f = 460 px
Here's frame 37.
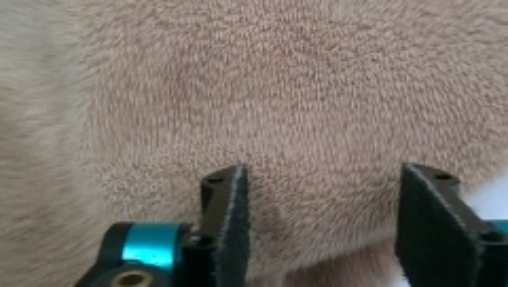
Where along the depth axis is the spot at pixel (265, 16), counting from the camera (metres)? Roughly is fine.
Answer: 0.16
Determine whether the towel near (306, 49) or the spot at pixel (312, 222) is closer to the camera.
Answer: spot at pixel (312, 222)
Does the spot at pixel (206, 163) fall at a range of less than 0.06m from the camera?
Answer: No
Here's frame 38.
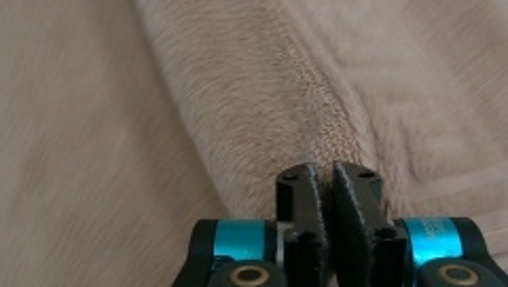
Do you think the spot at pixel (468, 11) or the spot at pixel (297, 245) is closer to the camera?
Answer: spot at pixel (297, 245)
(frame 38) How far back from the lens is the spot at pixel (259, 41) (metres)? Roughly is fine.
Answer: 0.16
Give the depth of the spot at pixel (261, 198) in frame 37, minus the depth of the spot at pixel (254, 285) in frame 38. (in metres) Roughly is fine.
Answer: 0.07
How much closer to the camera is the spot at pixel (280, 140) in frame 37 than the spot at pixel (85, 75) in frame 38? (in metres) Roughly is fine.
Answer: 0.05
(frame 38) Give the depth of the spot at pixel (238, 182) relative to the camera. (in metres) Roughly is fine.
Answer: 0.13
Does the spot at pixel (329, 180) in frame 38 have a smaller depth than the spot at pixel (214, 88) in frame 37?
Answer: Yes
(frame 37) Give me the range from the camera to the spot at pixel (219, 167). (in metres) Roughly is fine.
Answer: 0.14
